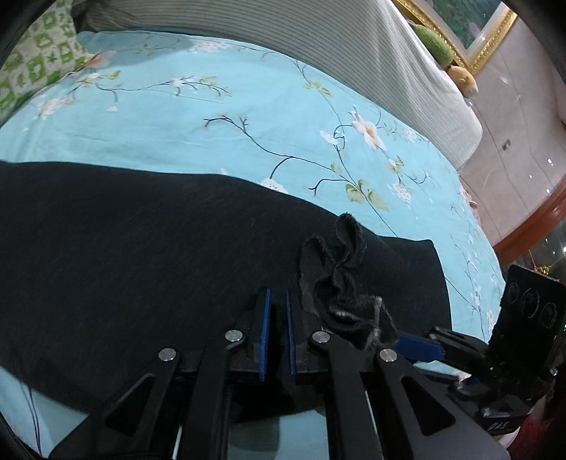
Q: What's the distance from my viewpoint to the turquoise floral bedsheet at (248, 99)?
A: 26.3cm.
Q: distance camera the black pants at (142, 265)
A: 10.0cm.
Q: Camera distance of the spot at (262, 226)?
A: 14.3cm.
